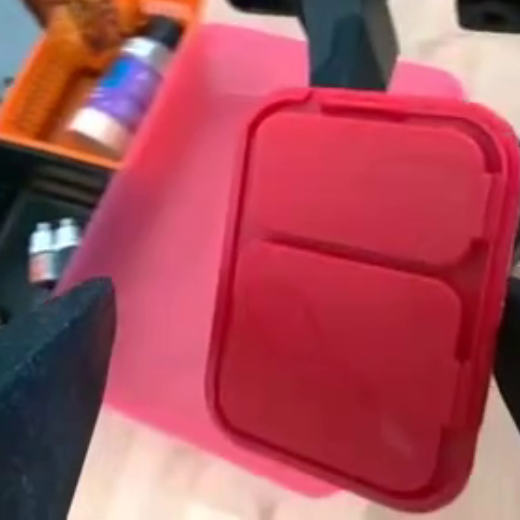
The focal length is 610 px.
Q1. how wide is the red container seen at <377, 185>, more than 2.3cm? (yes/no)
A1. Yes

Q2. How far apart are the red container seen at <377, 185> and the purple-labelled jar seen at <109, 118> in real space, point to point (cm)?
A2. 34.4cm

Q3. What distance separates the purple-labelled jar from the camera (cm)?
A3. 41.6cm

Q4. What's the depth of the orange basket in this frame (cm)?
A4. 45.9cm

